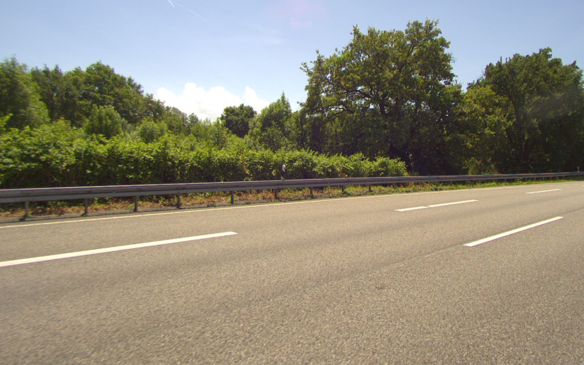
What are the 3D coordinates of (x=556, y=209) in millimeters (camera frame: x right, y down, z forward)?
(8434, 840, 11594)

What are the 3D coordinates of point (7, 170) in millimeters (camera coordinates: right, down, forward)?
(-8073, -332, 10955)

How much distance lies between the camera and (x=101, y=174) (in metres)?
12.8

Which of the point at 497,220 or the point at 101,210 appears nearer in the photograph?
the point at 497,220

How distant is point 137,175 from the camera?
1327 cm

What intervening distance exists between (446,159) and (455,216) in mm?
23043

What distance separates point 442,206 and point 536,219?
326cm

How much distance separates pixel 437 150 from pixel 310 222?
2995 cm

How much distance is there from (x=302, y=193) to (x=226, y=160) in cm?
364

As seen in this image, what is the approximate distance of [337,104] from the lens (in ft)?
127

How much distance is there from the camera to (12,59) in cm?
2013

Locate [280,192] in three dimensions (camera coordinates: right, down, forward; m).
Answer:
(-0.43, 0.38, 15.31)

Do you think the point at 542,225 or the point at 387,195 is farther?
the point at 387,195

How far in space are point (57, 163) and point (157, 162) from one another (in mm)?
3142

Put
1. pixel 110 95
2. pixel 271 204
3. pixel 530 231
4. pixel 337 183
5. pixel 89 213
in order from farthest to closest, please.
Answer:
1. pixel 110 95
2. pixel 337 183
3. pixel 271 204
4. pixel 89 213
5. pixel 530 231

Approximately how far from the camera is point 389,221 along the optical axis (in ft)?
30.7

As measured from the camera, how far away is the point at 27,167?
36.2 feet

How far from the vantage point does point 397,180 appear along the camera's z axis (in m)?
19.4

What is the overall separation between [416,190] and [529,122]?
3080cm

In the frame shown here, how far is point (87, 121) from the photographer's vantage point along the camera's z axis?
25075 mm

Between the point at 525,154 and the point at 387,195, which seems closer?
the point at 387,195

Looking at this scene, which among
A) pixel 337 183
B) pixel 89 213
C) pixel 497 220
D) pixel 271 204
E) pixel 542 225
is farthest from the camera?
pixel 337 183

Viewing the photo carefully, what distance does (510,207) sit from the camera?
39.5 ft
